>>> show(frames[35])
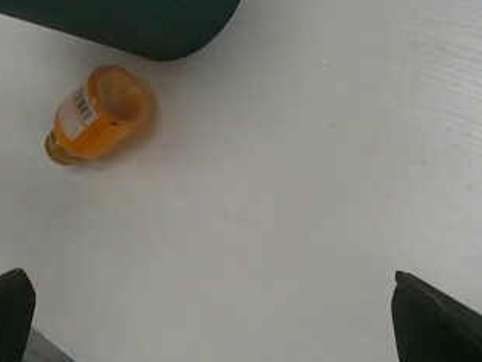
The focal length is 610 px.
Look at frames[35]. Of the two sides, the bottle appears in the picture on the left.
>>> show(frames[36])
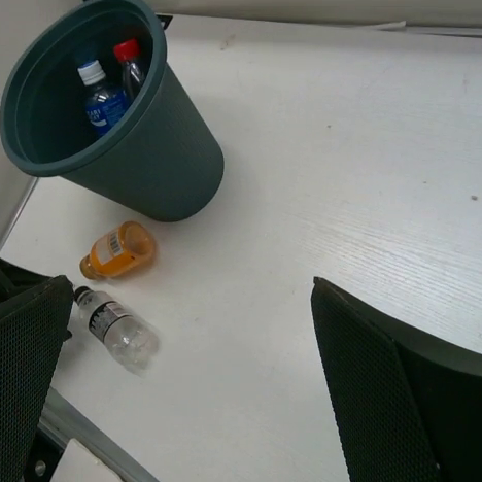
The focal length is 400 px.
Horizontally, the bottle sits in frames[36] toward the left.
